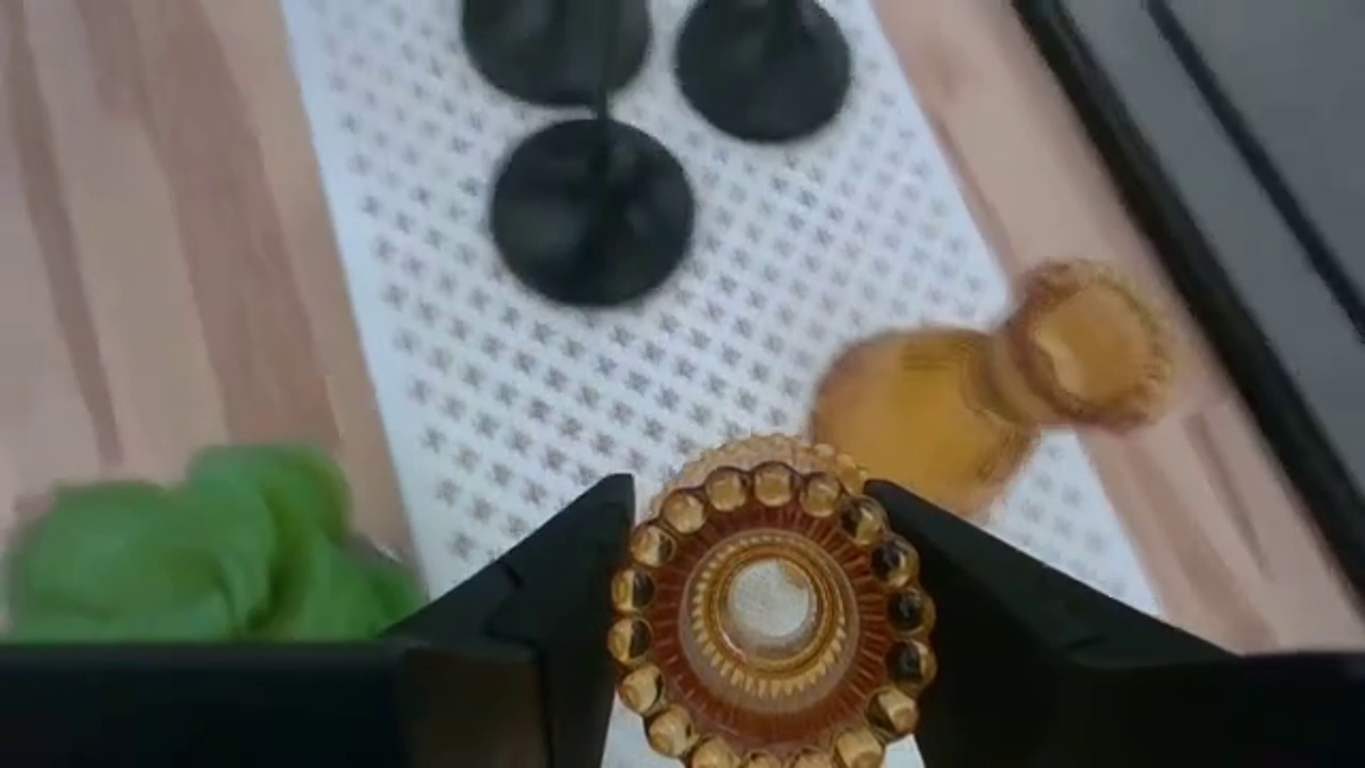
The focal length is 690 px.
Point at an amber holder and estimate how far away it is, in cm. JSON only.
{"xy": [807, 705], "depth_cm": 7.9}
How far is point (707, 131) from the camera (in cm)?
24.9
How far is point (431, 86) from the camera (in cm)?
23.6
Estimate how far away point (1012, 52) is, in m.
0.475
